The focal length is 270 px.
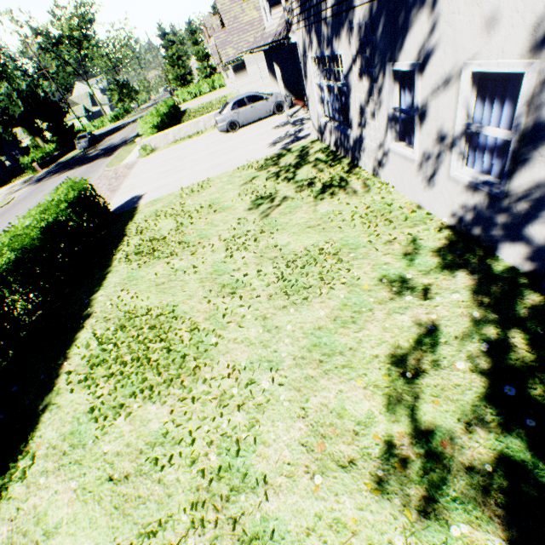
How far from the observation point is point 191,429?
3693 mm

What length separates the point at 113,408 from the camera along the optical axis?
4.34m

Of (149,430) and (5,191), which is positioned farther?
(5,191)

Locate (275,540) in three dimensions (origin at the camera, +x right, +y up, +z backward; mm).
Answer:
(29, -2601, -2646)

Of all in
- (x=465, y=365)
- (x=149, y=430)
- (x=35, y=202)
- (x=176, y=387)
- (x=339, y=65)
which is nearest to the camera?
(x=465, y=365)

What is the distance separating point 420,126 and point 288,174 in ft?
16.1

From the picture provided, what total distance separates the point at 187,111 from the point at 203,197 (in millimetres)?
31567

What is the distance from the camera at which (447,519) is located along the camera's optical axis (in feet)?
7.80

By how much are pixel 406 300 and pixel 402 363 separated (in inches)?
43.0

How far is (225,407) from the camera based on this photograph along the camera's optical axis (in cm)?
381

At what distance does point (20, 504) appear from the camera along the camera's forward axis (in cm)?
365

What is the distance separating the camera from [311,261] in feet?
18.3

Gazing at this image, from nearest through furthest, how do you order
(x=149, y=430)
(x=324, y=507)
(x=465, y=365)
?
(x=324, y=507) → (x=465, y=365) → (x=149, y=430)

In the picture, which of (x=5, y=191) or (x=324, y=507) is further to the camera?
(x=5, y=191)

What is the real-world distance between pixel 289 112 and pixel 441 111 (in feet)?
46.0

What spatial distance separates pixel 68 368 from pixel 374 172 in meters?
8.46

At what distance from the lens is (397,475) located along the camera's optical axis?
8.97ft

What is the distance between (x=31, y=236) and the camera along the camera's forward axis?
717 centimetres

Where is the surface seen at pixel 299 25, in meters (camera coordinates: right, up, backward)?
(0.86, 7.97, -8.78)

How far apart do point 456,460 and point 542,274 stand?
9.16ft

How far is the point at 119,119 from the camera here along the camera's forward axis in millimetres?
61594

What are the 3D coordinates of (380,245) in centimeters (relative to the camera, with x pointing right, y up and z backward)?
(211, 52, -533)

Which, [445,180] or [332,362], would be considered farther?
[445,180]
